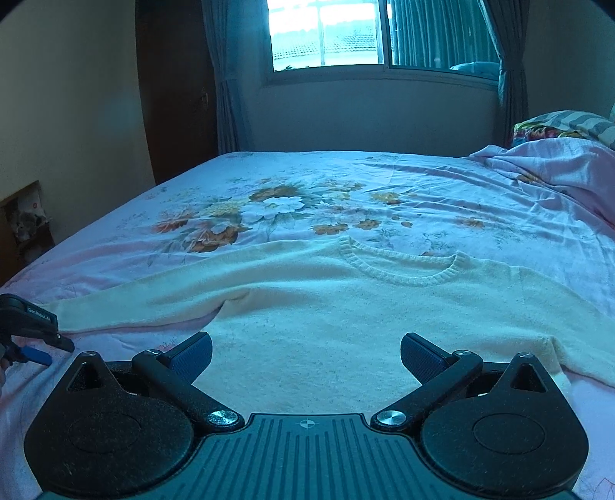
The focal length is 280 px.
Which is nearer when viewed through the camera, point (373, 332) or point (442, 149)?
point (373, 332)

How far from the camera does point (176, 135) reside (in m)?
2.091

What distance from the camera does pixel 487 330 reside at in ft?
0.806

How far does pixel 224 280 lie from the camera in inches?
14.41

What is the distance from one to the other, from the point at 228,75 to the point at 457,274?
2.005m

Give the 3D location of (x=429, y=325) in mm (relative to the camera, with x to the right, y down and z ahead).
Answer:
(125, 60, 269)

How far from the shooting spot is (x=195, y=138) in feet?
6.685

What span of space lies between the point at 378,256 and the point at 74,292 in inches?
20.14

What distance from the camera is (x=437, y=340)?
0.247 metres

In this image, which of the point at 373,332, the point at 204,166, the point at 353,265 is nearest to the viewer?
the point at 373,332

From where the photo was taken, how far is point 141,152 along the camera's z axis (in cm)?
222.6

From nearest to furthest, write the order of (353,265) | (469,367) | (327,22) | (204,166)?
(469,367) < (353,265) < (204,166) < (327,22)

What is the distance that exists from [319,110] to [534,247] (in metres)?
1.679

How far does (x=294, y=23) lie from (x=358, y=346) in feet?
7.385

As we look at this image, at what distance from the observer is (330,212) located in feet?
1.767

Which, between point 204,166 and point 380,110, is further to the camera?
point 380,110

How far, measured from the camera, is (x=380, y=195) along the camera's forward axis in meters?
0.618

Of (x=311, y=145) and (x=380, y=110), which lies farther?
(x=311, y=145)

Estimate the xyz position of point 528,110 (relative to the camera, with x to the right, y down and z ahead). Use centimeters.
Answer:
(138.8, -96.5, 118.4)

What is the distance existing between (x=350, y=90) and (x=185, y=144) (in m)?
1.388

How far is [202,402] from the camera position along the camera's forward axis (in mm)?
63

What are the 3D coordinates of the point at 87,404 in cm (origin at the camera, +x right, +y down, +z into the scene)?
(-5.4, 3.4, 4.9)

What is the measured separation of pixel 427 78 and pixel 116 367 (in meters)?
1.993
